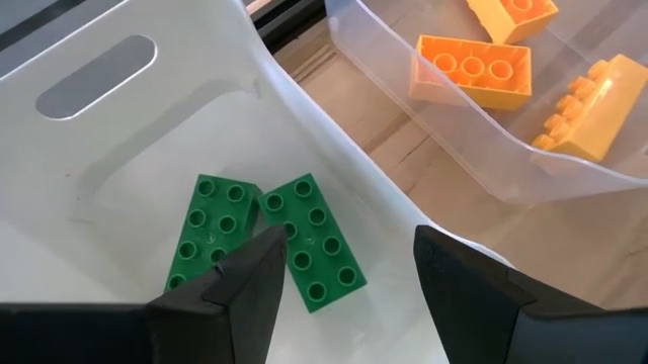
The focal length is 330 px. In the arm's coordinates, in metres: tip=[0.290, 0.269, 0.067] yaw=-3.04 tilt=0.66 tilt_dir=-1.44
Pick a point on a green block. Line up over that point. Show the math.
Green block: pixel (322, 264)
Spot straight below the gripper: (349, 258)
Gap right in the picture ≈ -0.014 m
Gap up in the picture ≈ -0.004 m
Picture right, in the arm's axes = (cos(yaw), sin(yaw)) = (cos(-3.04), sin(-3.04)) = (-0.995, -0.101)
Picture up, in the arm's axes = (-sin(yaw), cos(yaw)) = (0.101, -0.995)
Move = gap right × picture right + gap up × picture up = -0.014 × (-0.995, -0.101) + (-0.004) × (0.101, -0.995) = (0.014, 0.005) m
Target = tip + move = (0.290, 0.269) + (0.014, 0.005) = (0.304, 0.274) m
Length of the move = √(0.014² + 0.005²) = 0.015 m
Lined up already (within 0.02 m)? 0.015 < 0.02, so yes
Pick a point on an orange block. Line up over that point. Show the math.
Orange block: pixel (487, 67)
Spot straight below the gripper: (349, 258)
Gap right in the picture ≈ 0.082 m
Gap up in the picture ≈ 0.109 m
Picture right, in the arm's axes = (cos(yaw), sin(yaw)) = (cos(-3.04), sin(-3.04)) = (-0.995, -0.101)
Picture up, in the arm's axes = (-sin(yaw), cos(yaw)) = (0.101, -0.995)
Move = gap right × picture right + gap up × picture up = 0.082 × (-0.995, -0.101) + 0.109 × (0.101, -0.995) = (-0.071, -0.117) m
Target = tip + move = (0.290, 0.269) + (-0.071, -0.117) = (0.219, 0.152) m
Length of the move = √((-0.071)² + (-0.117)²) = 0.137 m
Lined up already (within 0.02 m)? 0.137 ≥ 0.02, so no
